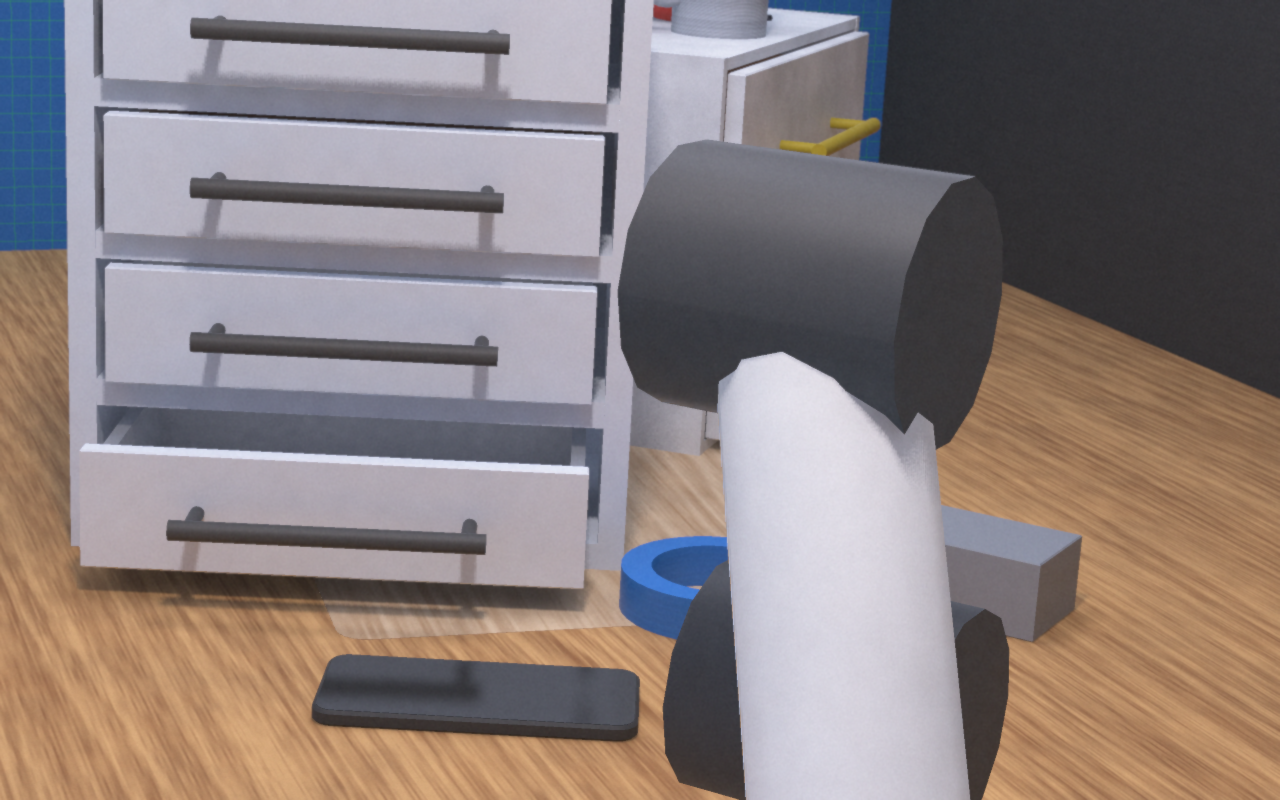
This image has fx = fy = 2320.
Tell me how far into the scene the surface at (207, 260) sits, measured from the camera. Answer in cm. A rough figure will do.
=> 128
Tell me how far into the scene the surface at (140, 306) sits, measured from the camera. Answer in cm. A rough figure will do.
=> 128
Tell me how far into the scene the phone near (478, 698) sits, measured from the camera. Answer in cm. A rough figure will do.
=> 112
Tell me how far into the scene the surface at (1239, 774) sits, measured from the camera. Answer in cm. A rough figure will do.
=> 110
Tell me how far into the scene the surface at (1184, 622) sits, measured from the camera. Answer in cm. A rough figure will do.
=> 130
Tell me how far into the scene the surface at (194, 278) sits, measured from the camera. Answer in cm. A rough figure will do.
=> 127
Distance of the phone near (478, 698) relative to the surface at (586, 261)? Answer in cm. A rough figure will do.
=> 28
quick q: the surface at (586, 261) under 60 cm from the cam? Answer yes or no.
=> no
